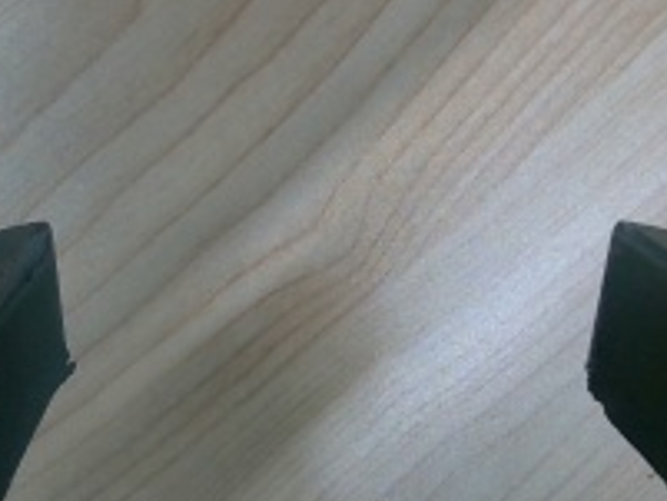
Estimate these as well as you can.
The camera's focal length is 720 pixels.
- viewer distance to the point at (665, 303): 0.091 meters
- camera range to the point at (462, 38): 0.155 meters
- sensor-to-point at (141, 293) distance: 0.136 meters
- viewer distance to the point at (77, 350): 0.132 meters
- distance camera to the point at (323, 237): 0.144 meters
